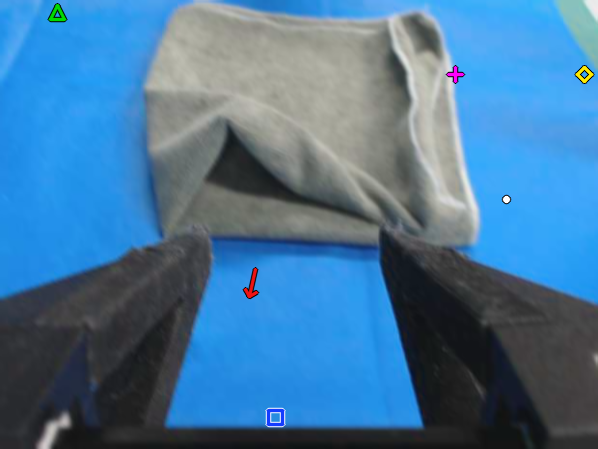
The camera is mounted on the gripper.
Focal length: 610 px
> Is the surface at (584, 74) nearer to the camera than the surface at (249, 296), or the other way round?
the surface at (249, 296)
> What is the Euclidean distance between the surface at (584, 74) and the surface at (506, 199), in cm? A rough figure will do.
19 centimeters
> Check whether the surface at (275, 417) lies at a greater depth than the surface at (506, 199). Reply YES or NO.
NO
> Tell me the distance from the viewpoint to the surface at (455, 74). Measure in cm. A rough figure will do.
54 centimeters
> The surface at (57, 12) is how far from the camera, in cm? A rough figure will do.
54 centimeters
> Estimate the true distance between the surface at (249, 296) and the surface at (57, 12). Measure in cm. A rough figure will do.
34 centimeters
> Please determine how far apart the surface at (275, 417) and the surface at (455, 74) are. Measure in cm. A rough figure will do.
35 centimeters
